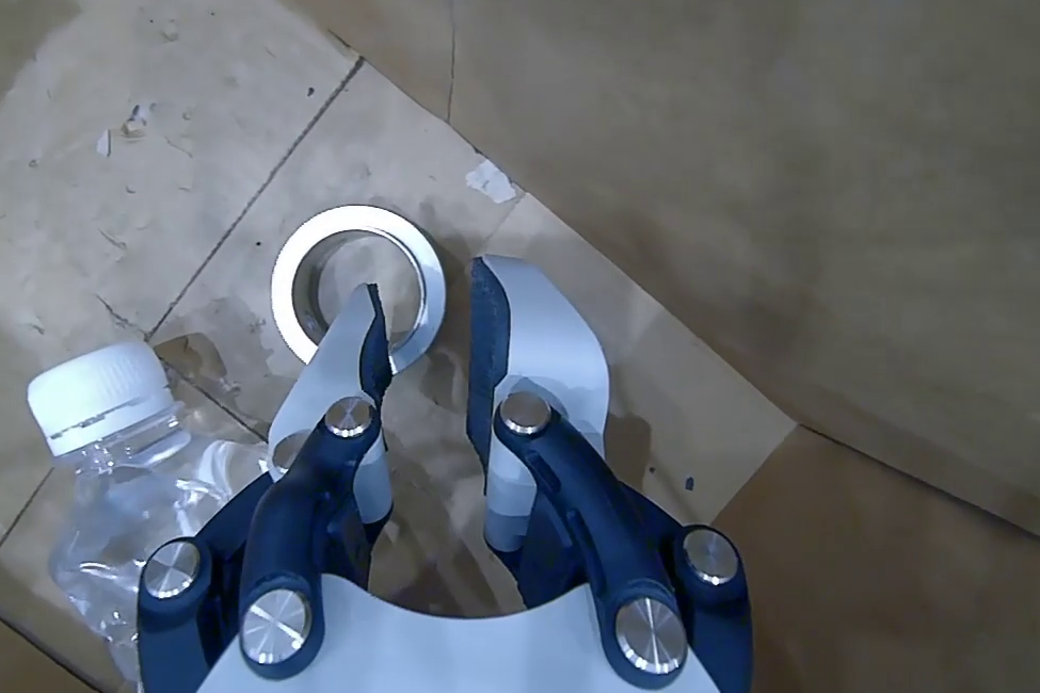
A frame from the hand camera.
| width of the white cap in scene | 0.020 meters |
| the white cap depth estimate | 0.126 meters |
